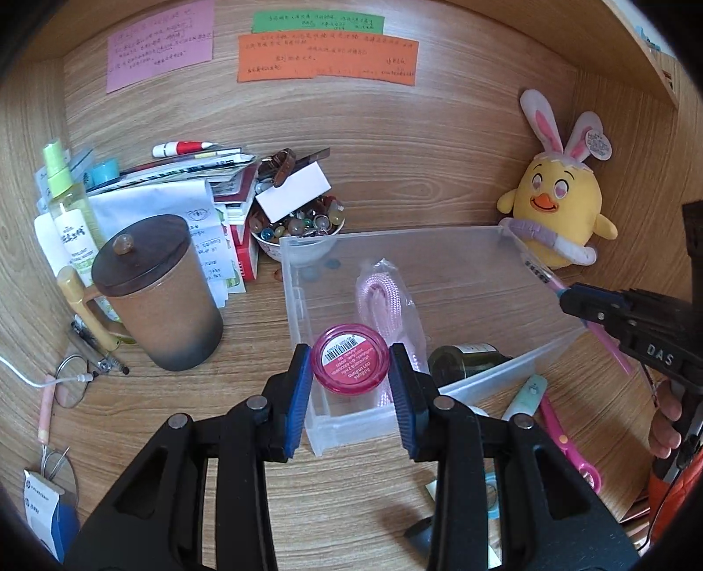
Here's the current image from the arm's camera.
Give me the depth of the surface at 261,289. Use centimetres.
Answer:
29.0cm
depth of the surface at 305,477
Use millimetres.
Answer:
155mm
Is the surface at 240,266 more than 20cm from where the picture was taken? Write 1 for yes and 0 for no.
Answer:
1
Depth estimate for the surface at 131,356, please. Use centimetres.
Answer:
20.3cm
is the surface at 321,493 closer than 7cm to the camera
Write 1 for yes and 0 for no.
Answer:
0
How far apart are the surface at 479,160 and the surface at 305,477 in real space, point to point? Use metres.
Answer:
0.448m
